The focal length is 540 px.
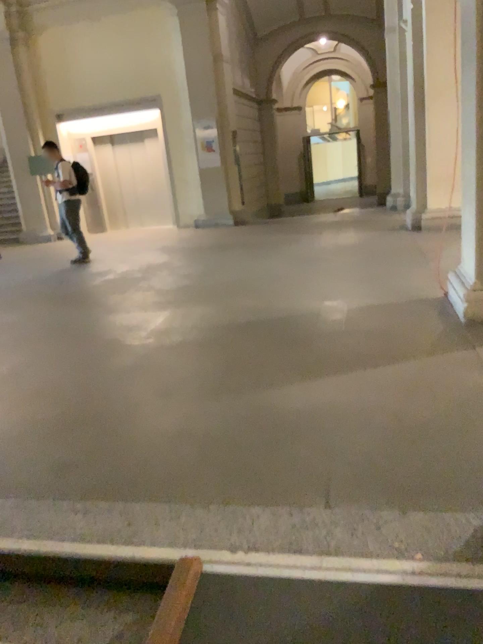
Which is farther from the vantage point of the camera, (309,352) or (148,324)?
(148,324)

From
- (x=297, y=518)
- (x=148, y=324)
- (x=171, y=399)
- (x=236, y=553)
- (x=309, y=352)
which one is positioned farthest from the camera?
(x=148, y=324)

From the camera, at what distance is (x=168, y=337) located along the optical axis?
166 inches

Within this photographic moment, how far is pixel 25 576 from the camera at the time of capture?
199 centimetres

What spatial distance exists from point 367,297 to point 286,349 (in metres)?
1.31

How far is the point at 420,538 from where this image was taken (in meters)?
1.77

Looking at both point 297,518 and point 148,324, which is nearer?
point 297,518

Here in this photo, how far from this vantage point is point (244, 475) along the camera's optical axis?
2254mm

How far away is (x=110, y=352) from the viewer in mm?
4020

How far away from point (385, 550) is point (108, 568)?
0.98m

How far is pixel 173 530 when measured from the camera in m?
1.97

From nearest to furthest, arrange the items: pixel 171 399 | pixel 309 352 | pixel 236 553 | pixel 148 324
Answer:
1. pixel 236 553
2. pixel 171 399
3. pixel 309 352
4. pixel 148 324

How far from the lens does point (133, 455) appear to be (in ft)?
8.28

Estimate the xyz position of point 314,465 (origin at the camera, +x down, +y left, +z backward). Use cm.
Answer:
(63, -31, -226)

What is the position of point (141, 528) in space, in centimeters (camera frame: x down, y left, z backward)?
(79, 37, -200)

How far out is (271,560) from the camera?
5.72 ft

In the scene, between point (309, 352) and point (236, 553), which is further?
point (309, 352)

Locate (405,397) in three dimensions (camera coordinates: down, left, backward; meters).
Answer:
(0.43, -0.85, -2.77)

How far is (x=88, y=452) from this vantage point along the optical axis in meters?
2.60

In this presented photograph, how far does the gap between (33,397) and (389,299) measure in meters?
2.85

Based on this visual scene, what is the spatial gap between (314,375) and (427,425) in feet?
2.78

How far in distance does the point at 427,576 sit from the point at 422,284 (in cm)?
351

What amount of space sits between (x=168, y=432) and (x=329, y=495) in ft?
3.14
